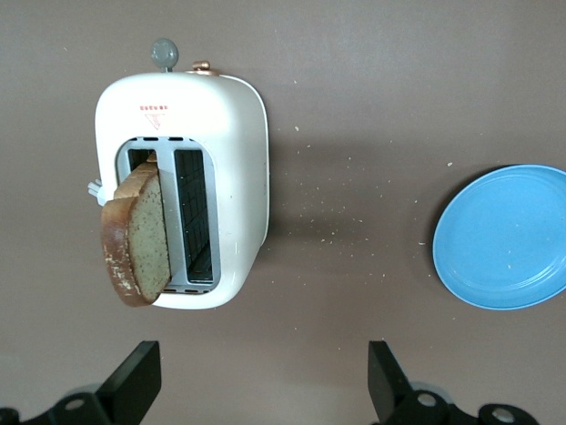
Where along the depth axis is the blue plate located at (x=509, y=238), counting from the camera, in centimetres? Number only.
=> 45.5
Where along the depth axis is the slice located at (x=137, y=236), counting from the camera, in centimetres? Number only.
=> 26.8
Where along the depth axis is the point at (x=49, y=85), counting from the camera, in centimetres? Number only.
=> 45.5
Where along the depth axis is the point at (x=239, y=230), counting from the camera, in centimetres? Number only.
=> 32.1
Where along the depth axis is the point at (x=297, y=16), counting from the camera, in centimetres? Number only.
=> 40.3
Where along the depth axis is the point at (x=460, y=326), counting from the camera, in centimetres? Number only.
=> 51.0
